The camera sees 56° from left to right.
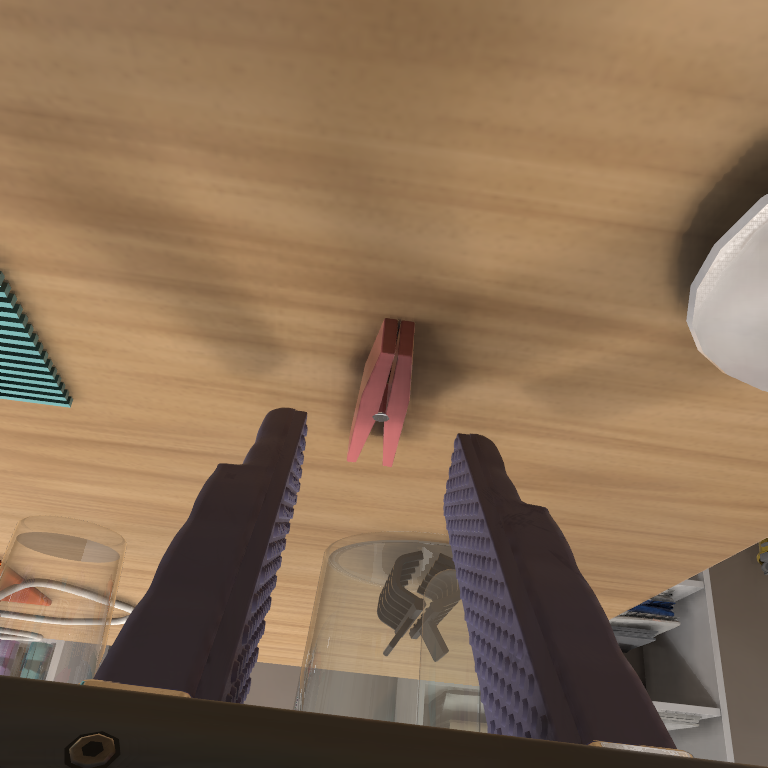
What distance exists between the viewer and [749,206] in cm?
14.4

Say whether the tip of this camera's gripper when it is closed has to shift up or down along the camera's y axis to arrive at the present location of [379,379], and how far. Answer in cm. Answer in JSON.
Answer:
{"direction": "up", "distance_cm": 2.3}

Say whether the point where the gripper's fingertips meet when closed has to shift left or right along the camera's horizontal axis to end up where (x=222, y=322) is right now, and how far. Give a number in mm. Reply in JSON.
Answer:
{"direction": "left", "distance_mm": 42}

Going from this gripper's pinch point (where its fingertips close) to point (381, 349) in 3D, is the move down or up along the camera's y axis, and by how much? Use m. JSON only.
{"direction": "up", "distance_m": 0.031}

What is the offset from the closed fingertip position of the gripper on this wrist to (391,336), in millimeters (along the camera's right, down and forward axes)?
(4, -34, -21)

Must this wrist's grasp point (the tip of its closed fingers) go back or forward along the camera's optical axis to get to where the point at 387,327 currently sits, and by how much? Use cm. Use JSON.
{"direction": "back", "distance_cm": 2.0}

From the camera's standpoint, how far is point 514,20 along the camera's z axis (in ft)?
0.376

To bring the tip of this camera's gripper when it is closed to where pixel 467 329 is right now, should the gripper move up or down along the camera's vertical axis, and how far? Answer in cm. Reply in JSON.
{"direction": "up", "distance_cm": 3.6}

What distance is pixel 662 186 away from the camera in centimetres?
14.2

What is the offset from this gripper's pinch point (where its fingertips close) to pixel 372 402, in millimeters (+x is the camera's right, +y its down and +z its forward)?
(-1, -17, 0)

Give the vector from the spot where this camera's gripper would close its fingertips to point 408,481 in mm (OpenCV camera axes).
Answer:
(12, 16, 78)

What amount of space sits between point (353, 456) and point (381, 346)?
0.218 ft

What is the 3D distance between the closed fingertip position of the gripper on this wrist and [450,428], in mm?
43

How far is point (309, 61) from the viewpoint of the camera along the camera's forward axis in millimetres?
124

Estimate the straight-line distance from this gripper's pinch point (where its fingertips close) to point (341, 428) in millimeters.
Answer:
44

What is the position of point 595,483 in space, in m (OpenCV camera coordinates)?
(0.079, 0.037, 0.270)

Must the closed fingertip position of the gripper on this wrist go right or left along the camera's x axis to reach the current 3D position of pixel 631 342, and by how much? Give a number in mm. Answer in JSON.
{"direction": "right", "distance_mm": 66}

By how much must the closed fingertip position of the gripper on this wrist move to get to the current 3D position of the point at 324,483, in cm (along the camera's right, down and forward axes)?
(-2.2, 1.9, 8.7)
